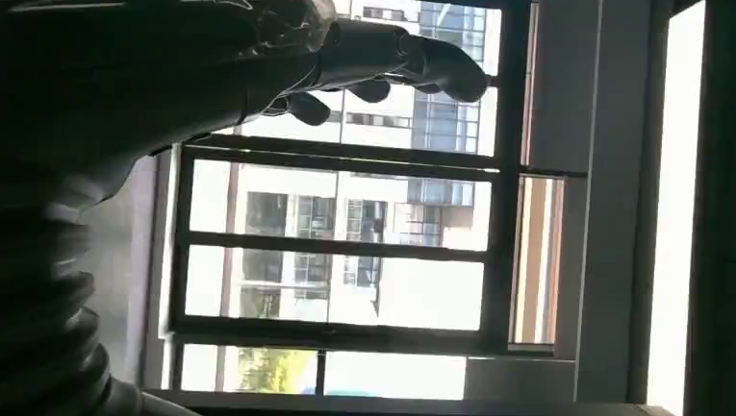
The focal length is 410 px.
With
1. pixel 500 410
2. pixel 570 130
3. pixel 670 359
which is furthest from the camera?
pixel 570 130

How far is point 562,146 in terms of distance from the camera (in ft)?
8.497

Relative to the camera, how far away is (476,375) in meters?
2.580

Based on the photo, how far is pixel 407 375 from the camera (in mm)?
2639

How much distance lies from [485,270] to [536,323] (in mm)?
476

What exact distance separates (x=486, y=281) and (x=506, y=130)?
1.007 meters

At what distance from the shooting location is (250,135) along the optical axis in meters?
2.778

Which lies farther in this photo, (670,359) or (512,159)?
(512,159)

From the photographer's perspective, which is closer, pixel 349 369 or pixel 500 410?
pixel 500 410

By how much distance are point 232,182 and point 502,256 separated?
6.119ft

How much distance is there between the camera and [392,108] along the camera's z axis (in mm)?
2803

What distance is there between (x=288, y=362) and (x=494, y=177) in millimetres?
1827

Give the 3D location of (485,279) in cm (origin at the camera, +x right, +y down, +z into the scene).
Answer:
(76.4, 46.3, 267.3)

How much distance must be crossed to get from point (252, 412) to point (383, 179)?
237.2 cm

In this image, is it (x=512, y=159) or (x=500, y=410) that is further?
(x=512, y=159)

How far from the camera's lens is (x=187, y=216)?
2785 mm

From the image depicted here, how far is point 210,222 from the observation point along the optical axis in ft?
9.198

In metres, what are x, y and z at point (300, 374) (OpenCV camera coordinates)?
(-0.442, 1.096, 2.727)

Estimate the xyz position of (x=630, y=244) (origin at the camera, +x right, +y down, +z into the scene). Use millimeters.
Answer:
(1409, 196, 2171)

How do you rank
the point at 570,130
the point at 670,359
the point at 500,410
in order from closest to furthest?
1. the point at 500,410
2. the point at 670,359
3. the point at 570,130

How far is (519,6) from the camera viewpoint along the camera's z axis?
2.674 m

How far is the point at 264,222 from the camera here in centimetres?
279.8

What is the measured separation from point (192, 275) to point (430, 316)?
5.310ft
